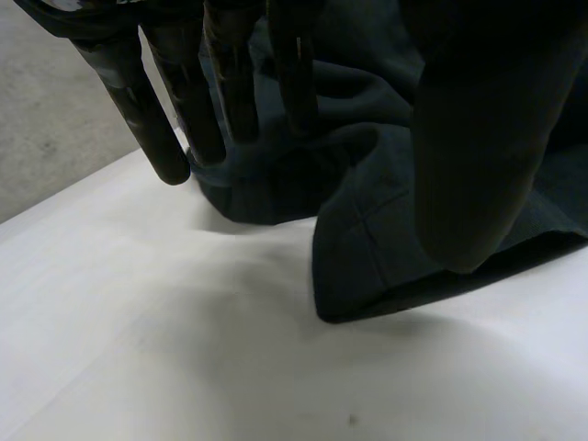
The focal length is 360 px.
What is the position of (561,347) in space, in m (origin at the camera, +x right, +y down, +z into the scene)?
(0.119, 0.055, 0.160)

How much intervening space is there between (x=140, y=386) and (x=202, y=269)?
0.091 m

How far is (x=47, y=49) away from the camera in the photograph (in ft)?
2.020

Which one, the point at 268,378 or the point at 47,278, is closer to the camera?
the point at 268,378

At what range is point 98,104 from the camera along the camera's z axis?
68.5cm

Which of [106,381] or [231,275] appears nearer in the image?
[106,381]

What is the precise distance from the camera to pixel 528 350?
0.532ft

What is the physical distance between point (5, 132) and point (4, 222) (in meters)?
0.145

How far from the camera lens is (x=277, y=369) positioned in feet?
0.585

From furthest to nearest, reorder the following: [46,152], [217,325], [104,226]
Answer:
[46,152] > [104,226] > [217,325]

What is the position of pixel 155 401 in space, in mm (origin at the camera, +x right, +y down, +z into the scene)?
(-68, 87, 174)

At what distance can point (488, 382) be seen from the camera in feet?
0.504

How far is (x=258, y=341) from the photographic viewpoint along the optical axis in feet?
0.639

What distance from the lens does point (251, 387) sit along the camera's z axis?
0.173 m

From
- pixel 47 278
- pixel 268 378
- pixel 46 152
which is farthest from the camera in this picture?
pixel 46 152

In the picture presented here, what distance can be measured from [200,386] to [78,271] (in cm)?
18.1

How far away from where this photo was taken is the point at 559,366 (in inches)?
6.02

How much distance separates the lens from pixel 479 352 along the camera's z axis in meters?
0.167

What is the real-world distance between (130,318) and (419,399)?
176 millimetres

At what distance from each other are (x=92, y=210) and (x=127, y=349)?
10.79 inches

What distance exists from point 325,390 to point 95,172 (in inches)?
26.43

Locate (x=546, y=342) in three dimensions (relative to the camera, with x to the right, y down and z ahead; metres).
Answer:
(0.115, 0.054, 0.164)

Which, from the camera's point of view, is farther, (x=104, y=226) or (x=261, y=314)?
(x=104, y=226)
